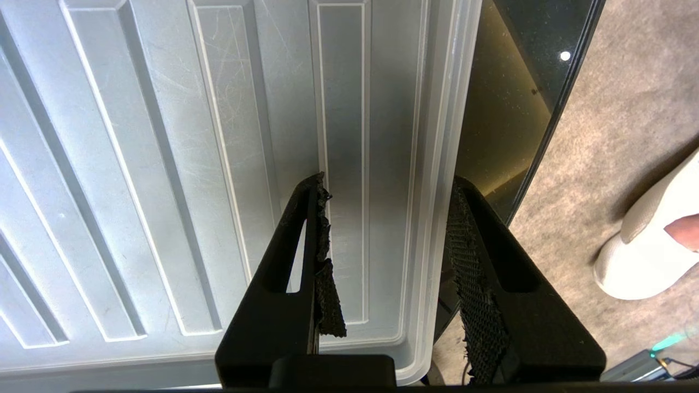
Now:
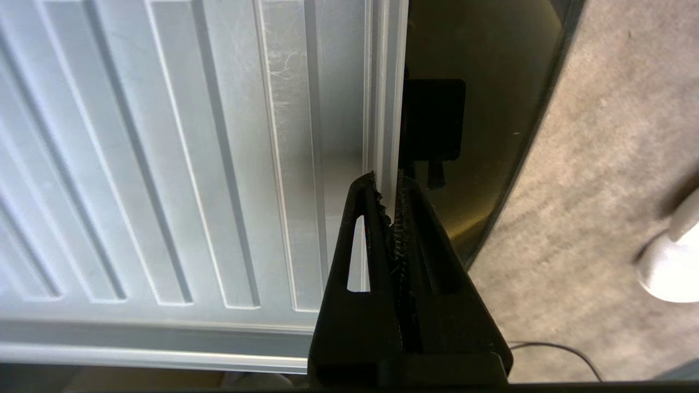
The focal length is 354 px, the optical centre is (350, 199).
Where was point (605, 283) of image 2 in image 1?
[565, 283]
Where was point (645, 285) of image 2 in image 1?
[601, 284]
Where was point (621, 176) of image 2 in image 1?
[579, 183]
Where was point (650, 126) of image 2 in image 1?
[602, 136]
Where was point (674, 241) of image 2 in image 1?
[626, 243]
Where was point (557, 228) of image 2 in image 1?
[522, 234]
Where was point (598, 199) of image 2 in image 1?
[558, 205]
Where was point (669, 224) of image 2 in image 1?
[621, 227]
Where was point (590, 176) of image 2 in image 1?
[551, 183]
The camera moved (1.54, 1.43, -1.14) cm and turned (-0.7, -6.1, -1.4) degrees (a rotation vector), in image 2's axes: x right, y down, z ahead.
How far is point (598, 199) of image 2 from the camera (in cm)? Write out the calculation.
Match in image 1: (558, 205)
Lens distortion: small
Without the rotation = (558, 205) rotated by (0.7, 6.1, 1.4) degrees = (612, 207)
Disparity in x = 612 − 598 = 14 px
Pixels from centre = 612 − 350 = 262 px
Depth = (focal length × move right − pixels from centre × move ahead) / disparity = (354 × 1.54 − 262 × (-1.14)) / 14 = (545.16 − (-298.68)) / 14 = 843.84 / 14 = 60.3 cm
